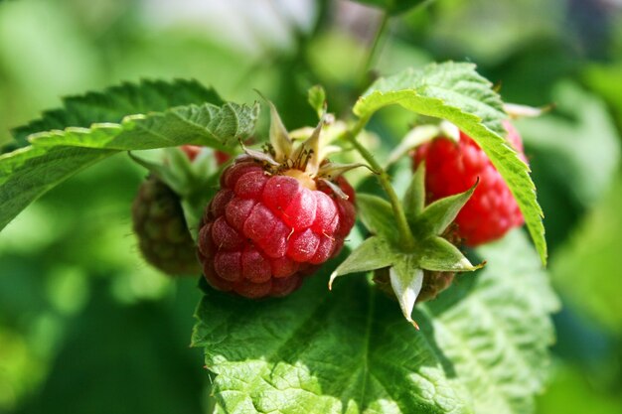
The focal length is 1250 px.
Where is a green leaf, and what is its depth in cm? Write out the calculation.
Pixel: (116, 105)
Endpoints: (13, 131), (212, 89)
Size in the image = sqrt((212 - 13)^2 + (131 - 89)^2) = 203 px
True size: about 2.9 cm
Distance from the camera = focal length * true size / size in the image = 1250 * 2.9 / 203 = 17.9 cm
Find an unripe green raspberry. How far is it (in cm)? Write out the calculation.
Pixel: (163, 229)
Endpoints: (144, 182), (181, 274)
Size in the image = sqrt((181 - 144)^2 + (274 - 182)^2) = 99 px
True size: about 1.4 cm
Distance from the camera = focal length * true size / size in the image = 1250 * 1.4 / 99 = 17.7 cm
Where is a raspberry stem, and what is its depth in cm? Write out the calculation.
Pixel: (384, 184)
Endpoints: (355, 124), (413, 247)
Size in the image = sqrt((413 - 355)^2 + (247 - 124)^2) = 136 px
True size: about 1.7 cm
Distance from the camera = focal length * true size / size in the image = 1250 * 1.7 / 136 = 15.6 cm
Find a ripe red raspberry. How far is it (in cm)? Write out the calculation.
Pixel: (271, 228)
Endpoints: (200, 258), (353, 195)
Size in the image = sqrt((353 - 200)^2 + (258 - 195)^2) = 165 px
True size: about 2.0 cm
Distance from the camera = focal length * true size / size in the image = 1250 * 2.0 / 165 = 15.2 cm
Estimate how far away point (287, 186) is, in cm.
15.1
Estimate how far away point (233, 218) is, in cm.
15.1
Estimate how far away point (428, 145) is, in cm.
17.4
